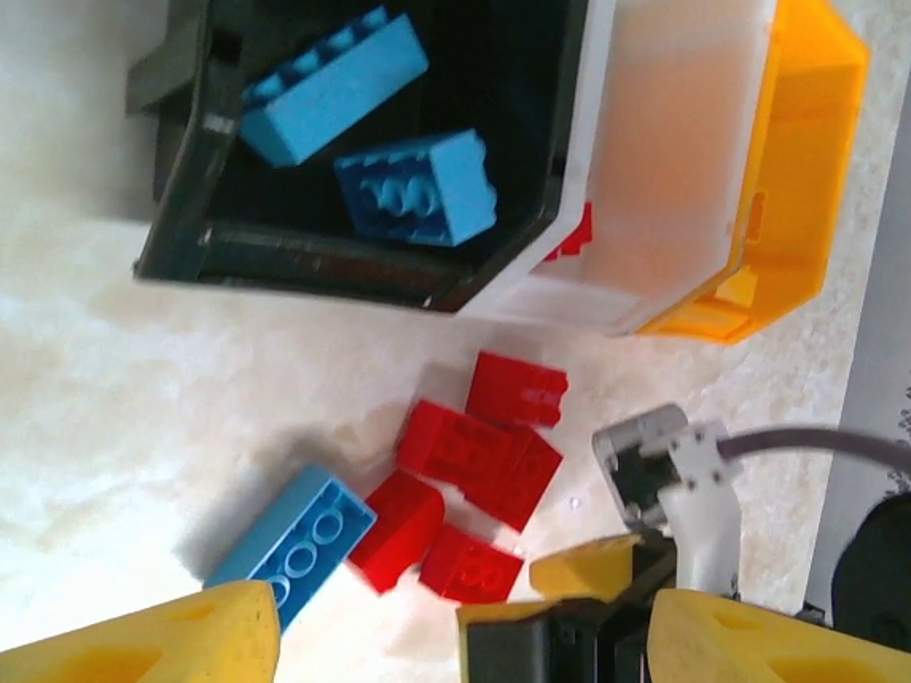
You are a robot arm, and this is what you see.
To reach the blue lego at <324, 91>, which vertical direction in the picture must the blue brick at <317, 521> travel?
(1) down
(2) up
(2)
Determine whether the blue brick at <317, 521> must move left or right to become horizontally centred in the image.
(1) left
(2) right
(2)
